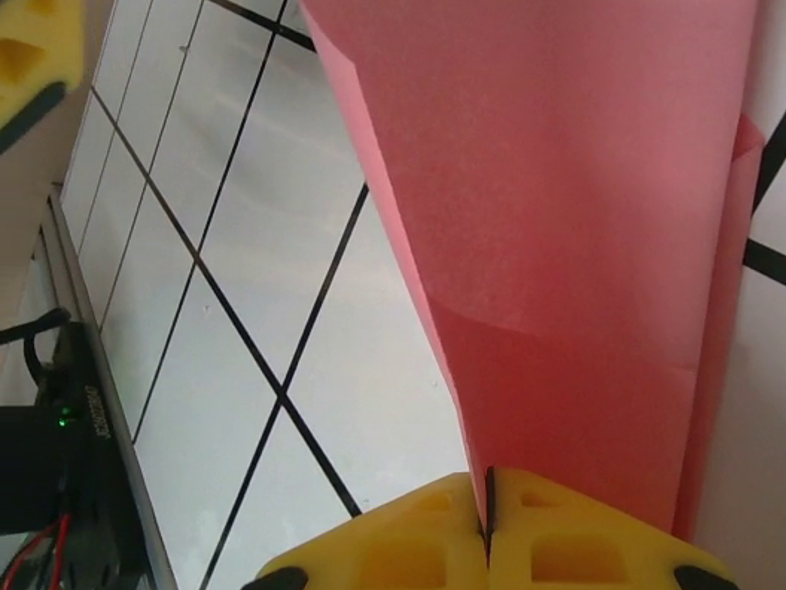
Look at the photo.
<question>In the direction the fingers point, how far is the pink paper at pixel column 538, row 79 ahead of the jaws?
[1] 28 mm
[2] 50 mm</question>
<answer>[2] 50 mm</answer>
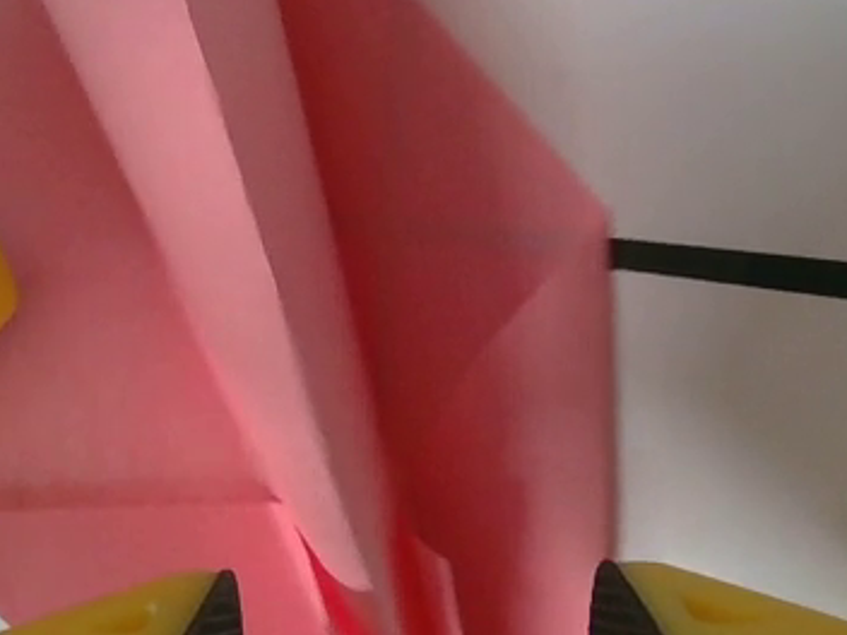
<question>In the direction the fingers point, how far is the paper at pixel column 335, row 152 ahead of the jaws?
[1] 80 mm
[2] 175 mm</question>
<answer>[1] 80 mm</answer>
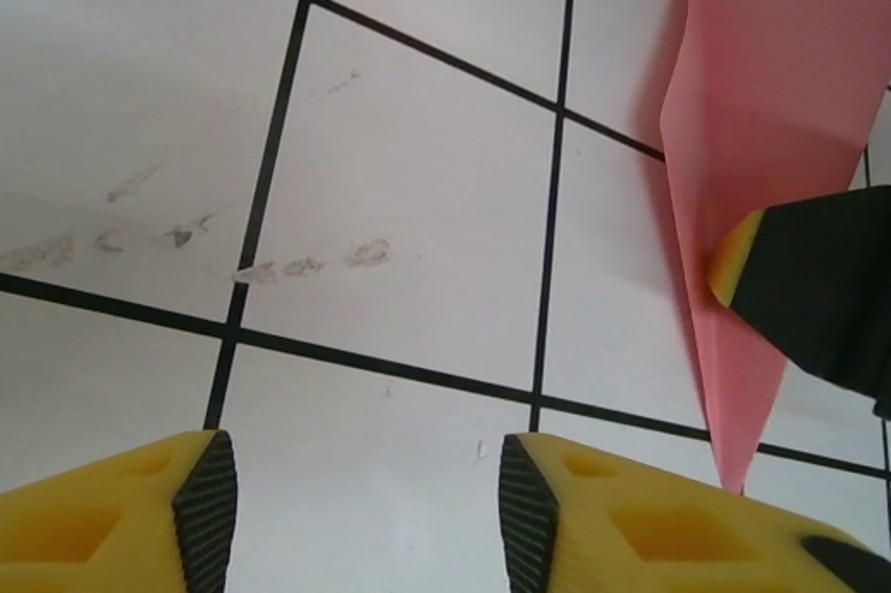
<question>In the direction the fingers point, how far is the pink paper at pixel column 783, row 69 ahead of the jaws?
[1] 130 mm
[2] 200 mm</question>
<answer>[2] 200 mm</answer>
